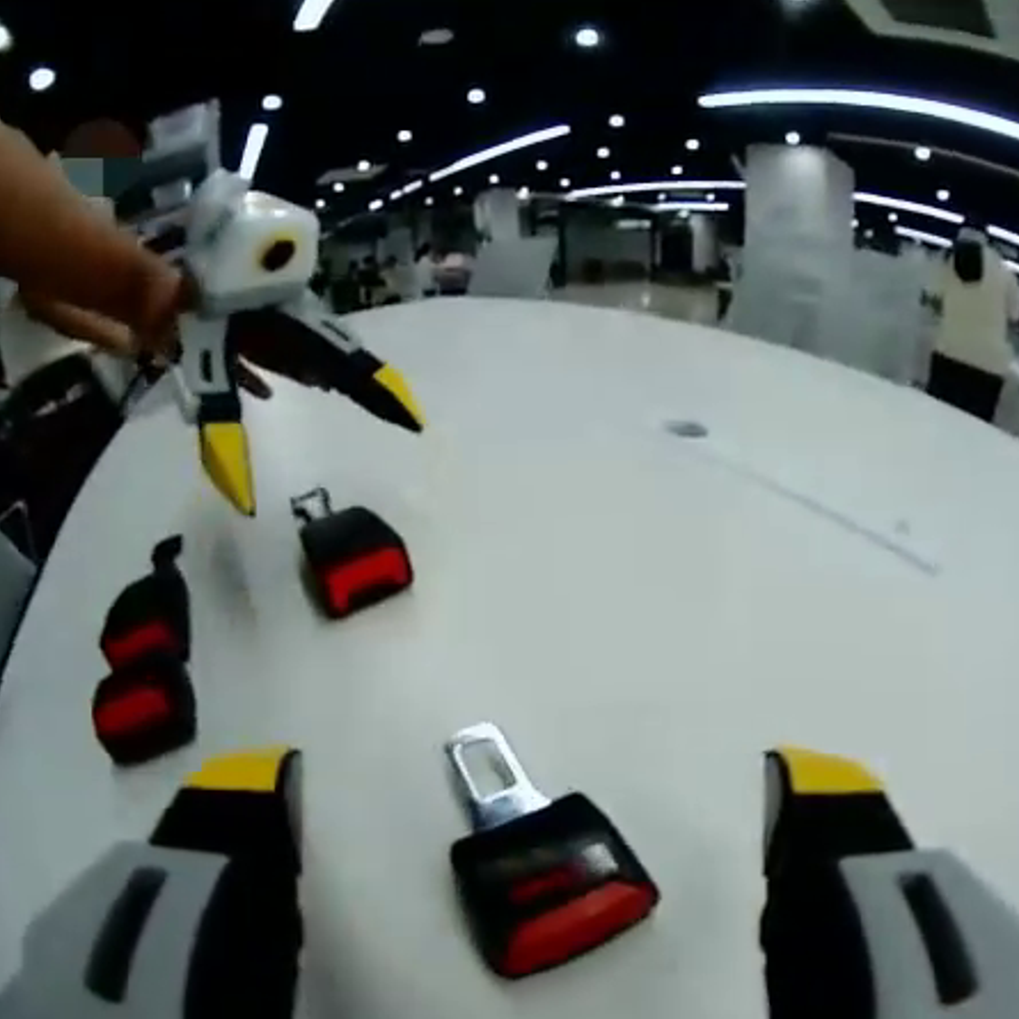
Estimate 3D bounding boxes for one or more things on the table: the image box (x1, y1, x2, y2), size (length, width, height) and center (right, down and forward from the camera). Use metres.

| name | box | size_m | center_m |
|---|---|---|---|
| black red seatbelt buckle | [447, 724, 659, 978] | [0.095, 0.047, 0.030] | [0.001, 0.097, 0.125] |

